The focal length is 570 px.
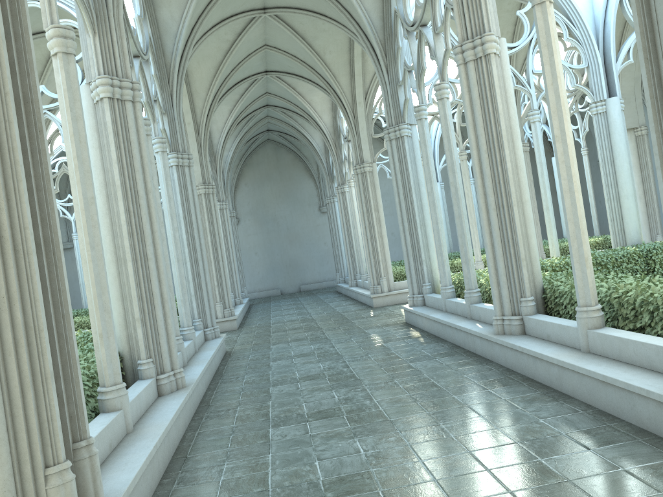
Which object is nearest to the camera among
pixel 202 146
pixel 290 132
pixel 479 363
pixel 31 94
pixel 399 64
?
pixel 31 94

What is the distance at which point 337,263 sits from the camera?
24444 millimetres

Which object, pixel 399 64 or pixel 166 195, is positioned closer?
pixel 166 195

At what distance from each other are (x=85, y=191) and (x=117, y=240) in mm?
1549

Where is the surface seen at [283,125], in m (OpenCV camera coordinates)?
(-2.01, -5.19, 24.31)

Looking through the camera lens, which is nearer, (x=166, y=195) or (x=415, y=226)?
(x=166, y=195)

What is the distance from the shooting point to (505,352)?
6.96 metres

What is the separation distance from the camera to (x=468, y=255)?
8.91m

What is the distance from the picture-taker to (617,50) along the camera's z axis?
16.8 meters

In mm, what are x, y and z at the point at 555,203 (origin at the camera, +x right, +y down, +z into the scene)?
(11823, -2378, 30347)

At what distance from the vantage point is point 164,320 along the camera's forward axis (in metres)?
6.83

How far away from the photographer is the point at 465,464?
4240mm

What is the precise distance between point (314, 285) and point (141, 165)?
22.2m

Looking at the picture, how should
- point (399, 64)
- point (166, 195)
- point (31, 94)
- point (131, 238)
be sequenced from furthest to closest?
point (399, 64)
point (166, 195)
point (131, 238)
point (31, 94)

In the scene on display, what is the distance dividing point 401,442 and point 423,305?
6.83 meters

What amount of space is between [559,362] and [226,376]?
5350mm

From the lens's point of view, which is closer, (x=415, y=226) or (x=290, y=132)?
(x=415, y=226)

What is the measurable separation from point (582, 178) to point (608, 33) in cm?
1722

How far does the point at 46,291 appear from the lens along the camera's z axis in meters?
3.37

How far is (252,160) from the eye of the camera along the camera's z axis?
28.8 meters

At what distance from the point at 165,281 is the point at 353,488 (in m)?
3.73

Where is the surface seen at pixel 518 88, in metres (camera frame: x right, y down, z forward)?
(3.96, -3.39, 12.16)

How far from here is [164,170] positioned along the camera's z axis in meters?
9.73
